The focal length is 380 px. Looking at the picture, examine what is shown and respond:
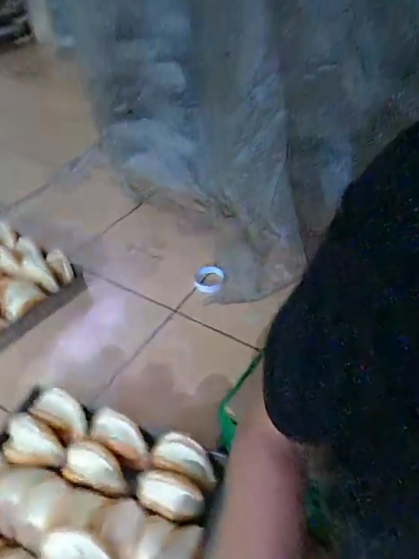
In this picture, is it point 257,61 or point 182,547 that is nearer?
point 182,547

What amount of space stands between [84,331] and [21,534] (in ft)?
1.692

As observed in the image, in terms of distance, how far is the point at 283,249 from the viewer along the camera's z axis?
1034 mm

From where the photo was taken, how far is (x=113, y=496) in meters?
0.614

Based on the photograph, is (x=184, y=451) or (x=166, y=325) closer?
(x=184, y=451)

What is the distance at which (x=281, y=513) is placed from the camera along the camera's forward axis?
0.302m

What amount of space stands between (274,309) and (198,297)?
19.4cm

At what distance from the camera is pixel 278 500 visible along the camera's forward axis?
1.007ft

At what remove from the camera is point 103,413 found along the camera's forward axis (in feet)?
2.213

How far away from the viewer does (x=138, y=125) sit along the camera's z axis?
1.130 metres

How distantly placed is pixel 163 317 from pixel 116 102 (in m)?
0.593

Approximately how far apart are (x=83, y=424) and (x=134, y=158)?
874 millimetres

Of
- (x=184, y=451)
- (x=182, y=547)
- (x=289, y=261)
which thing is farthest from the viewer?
(x=289, y=261)

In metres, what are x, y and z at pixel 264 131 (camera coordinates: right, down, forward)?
(0.129, -0.348, 0.900)

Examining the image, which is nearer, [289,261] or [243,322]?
[243,322]

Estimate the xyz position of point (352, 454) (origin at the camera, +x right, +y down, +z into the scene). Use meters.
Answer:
(0.125, 0.152, 0.333)

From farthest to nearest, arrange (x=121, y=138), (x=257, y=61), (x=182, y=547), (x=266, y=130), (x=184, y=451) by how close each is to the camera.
(x=121, y=138) > (x=266, y=130) > (x=257, y=61) > (x=184, y=451) > (x=182, y=547)

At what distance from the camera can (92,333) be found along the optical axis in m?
1.034

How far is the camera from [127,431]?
2.209 feet

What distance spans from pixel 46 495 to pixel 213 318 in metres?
0.485

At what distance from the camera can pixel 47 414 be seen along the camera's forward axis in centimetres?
67.8

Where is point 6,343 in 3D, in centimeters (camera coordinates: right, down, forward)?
(-46.5, 14.6, 87.4)

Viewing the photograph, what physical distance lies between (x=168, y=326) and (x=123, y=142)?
674mm
